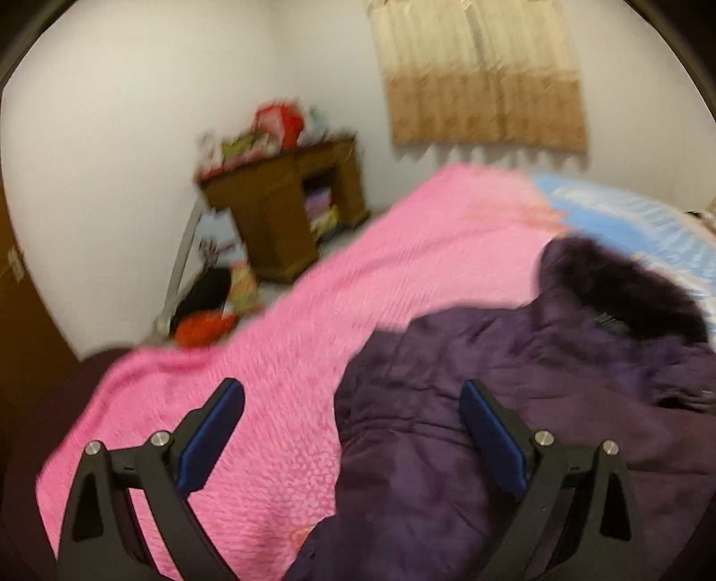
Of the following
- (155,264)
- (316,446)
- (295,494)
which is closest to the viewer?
(295,494)

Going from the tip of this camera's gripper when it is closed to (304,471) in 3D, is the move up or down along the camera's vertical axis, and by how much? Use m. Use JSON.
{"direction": "down", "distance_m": 0.082}

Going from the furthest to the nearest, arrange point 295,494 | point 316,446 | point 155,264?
point 155,264, point 316,446, point 295,494

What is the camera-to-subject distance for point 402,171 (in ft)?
6.330

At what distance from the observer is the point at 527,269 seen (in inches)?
12.40

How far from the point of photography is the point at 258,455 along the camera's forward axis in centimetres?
17.5

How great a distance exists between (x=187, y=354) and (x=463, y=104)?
1.992m

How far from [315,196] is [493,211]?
4.680 feet

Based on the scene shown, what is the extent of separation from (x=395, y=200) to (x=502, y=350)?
7.067ft

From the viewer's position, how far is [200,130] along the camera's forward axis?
4.215 feet

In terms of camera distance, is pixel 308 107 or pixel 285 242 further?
pixel 308 107

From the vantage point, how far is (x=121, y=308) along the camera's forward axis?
1.126 metres

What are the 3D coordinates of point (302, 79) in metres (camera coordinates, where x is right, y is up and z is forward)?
(-0.392, 1.902, 1.710)

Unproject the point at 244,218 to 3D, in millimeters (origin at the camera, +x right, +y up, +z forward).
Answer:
(-598, 485, 1426)

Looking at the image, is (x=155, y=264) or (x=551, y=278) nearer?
(x=551, y=278)

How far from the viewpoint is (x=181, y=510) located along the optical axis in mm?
39

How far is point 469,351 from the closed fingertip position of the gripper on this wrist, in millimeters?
84

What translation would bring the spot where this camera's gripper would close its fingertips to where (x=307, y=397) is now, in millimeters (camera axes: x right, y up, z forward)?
(-34, -42, 85)

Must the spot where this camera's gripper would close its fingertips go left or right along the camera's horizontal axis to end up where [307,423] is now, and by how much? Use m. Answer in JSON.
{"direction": "left", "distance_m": 0.032}

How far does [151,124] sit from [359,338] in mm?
1707

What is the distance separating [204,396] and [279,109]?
1.963 m

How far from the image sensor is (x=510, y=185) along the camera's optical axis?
709 millimetres

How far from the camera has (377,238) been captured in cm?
46.1

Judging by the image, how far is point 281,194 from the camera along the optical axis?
1377mm

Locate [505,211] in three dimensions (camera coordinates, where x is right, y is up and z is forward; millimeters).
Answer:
(347, 206, 510)

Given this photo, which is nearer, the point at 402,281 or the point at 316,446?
the point at 316,446

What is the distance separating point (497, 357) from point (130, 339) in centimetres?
171.4
